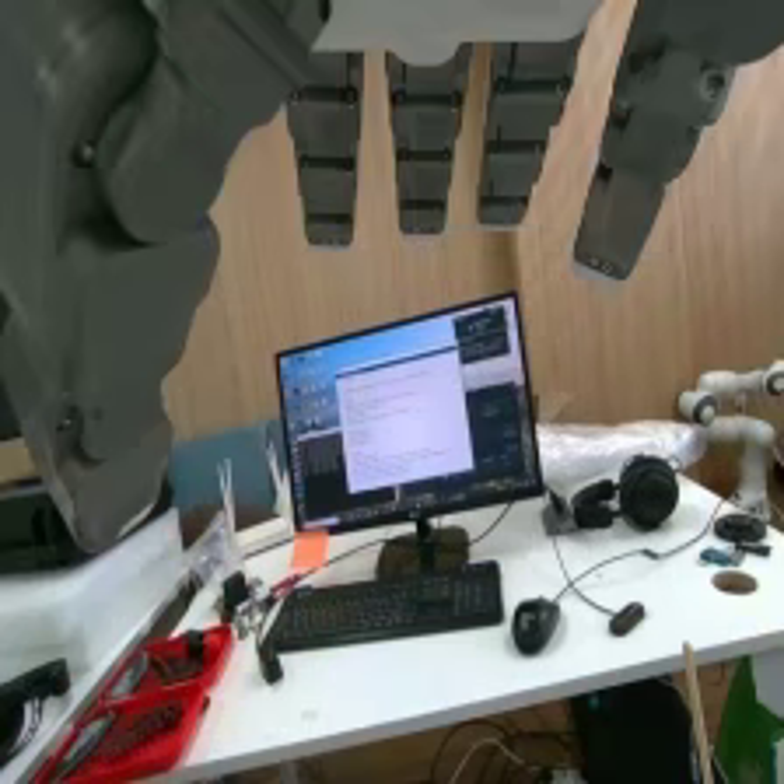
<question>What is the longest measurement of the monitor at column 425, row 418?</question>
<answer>527 millimetres.</answer>
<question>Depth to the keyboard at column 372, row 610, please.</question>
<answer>891 millimetres.</answer>
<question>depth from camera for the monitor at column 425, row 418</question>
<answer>1022 millimetres.</answer>
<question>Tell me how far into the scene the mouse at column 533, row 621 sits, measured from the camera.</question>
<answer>729 millimetres.</answer>
